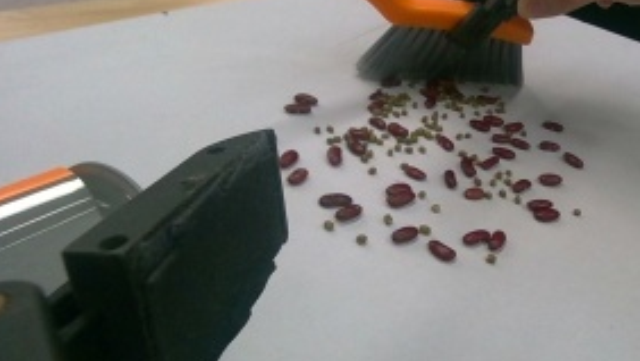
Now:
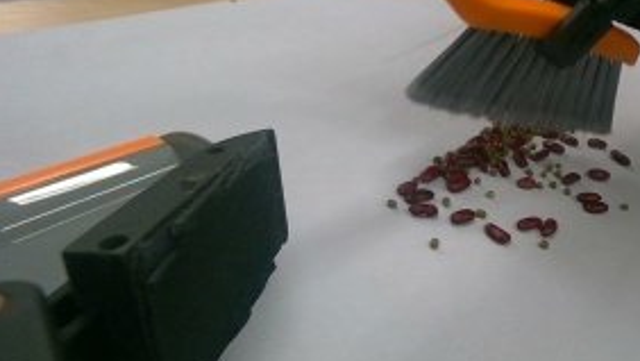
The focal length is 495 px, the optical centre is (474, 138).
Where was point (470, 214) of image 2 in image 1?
[413, 231]
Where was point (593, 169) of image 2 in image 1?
[545, 174]
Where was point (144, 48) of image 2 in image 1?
[60, 69]
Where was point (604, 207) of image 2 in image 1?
[556, 214]
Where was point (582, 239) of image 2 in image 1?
[532, 251]
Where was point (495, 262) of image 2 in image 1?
[439, 282]
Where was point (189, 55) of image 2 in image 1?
[112, 75]
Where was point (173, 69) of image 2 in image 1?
[93, 90]
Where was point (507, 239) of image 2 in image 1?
[452, 256]
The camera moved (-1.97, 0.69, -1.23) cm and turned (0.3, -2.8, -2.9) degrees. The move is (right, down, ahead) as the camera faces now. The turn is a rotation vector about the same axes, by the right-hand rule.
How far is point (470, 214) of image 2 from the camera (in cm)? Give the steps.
Same point in image 1: (413, 231)
Lens distortion: small
With the camera's turn undone = (413, 231) rotated by (-0.3, 2.8, 2.9) degrees = (433, 231)
Shift in x = 433 - 470 = -37 px
Pixels from centre = 433 - 474 = -41 px
Depth = (focal length × move right - pixels from centre × move ahead) / shift = (495 × (-1.97) - (-41) × (-1.23)) / (-37) = (-975.15 - 50.43) / (-37) = -1025.58 / (-37) = 27.7 cm
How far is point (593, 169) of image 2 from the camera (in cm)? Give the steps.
Same point in image 1: (545, 174)
Lens distortion: small
With the camera's turn undone = (545, 174) rotated by (-0.3, 2.8, 2.9) degrees = (568, 181)
Shift in x = 568 - 593 = -25 px
Pixels from centre = 568 - 474 = 94 px
Depth = (focal length × move right - pixels from centre × move ahead) / shift = (495 × (-1.97) - 94 × (-1.23)) / (-25) = (-975.15 - (-115.62)) / (-25) = -859.53 / (-25) = 34.4 cm
